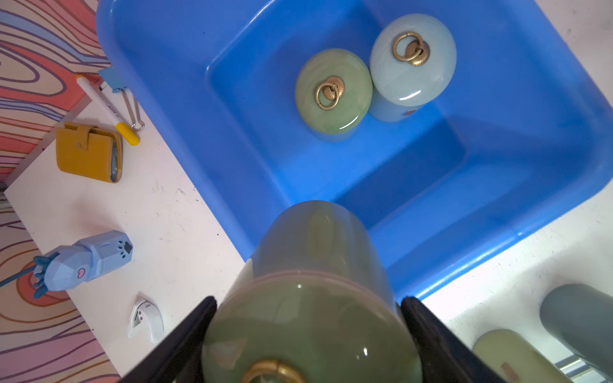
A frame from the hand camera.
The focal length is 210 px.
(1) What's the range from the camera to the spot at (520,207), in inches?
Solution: It's roughly 7.1 in from the lens.
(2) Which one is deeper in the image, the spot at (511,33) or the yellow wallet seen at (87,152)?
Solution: The yellow wallet seen at (87,152) sits farther back.
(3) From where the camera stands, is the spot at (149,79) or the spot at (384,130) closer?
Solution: The spot at (149,79) is in front.
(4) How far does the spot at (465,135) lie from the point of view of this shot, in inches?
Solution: Somewhere near 10.9 in.
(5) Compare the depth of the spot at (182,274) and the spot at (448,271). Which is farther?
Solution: The spot at (182,274) is more distant.
